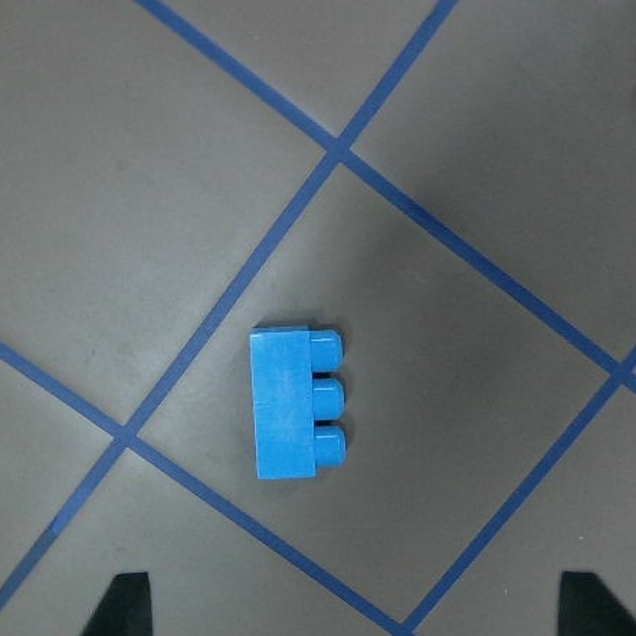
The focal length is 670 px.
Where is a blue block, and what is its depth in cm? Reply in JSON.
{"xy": [292, 399], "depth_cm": 42.0}
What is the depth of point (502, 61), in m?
0.42
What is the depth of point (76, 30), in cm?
41.5
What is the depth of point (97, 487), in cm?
45.7
